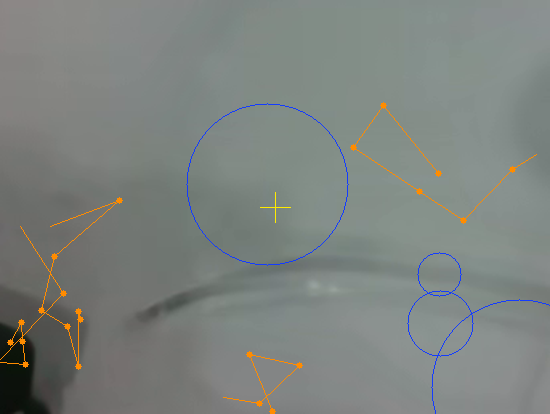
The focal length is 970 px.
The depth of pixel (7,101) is 290 millimeters.
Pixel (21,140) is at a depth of 285 millimeters.
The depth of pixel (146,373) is 257 millimeters.
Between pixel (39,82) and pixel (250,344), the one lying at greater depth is pixel (39,82).
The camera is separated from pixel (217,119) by 272 millimeters.
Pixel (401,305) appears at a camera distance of 244 millimeters.
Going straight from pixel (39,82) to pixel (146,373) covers 93 millimeters.
